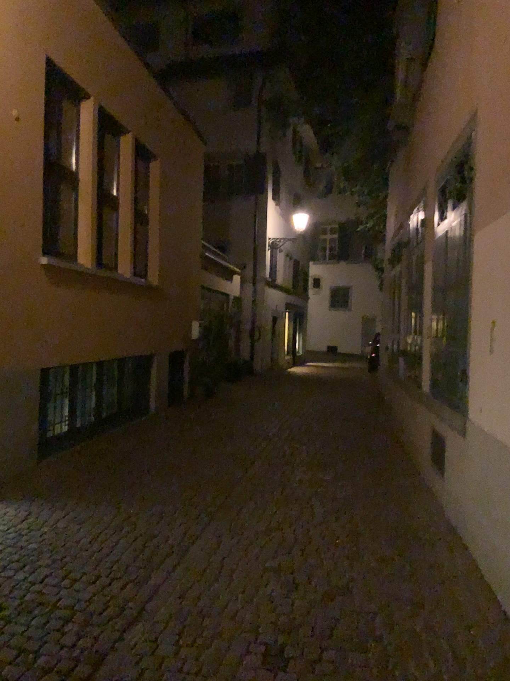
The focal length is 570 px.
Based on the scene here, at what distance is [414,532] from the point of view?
4.14 m

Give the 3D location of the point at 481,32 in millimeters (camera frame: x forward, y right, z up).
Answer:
(3783, 1516, 2010)

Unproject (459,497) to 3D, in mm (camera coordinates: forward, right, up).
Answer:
(4074, 1480, -1182)

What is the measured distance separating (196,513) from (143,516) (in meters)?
0.42

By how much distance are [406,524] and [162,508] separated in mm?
1946

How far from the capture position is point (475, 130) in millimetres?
3908

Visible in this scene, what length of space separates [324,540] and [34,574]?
1.92m

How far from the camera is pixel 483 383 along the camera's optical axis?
370 centimetres

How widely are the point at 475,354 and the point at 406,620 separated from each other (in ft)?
5.94

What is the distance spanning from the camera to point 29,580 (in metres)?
3.30

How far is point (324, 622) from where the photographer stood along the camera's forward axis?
293 centimetres

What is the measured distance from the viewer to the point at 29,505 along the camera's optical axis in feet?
14.5

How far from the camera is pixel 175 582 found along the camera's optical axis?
337 cm

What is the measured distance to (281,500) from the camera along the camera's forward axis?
4914mm

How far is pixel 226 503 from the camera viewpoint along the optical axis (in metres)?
4.84

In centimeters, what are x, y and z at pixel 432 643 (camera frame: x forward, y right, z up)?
(275, 87, -151)

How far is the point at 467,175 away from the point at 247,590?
319cm
